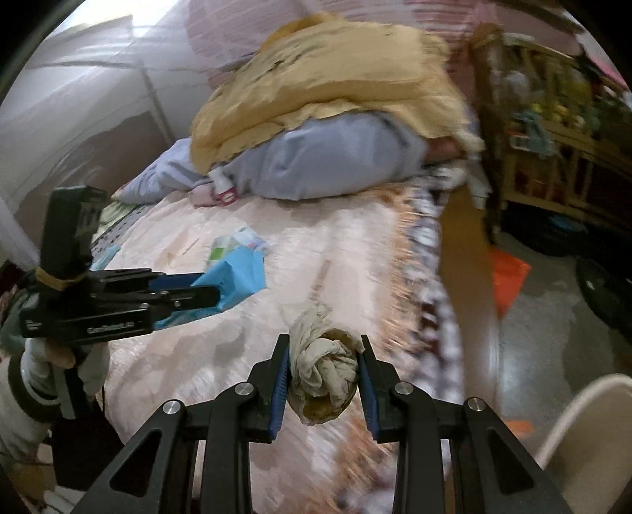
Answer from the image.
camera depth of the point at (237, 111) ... 40.1 cm
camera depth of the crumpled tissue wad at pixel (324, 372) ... 8.7 cm
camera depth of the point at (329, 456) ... 14.5 cm
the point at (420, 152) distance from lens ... 29.1 cm
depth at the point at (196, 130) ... 50.8 cm
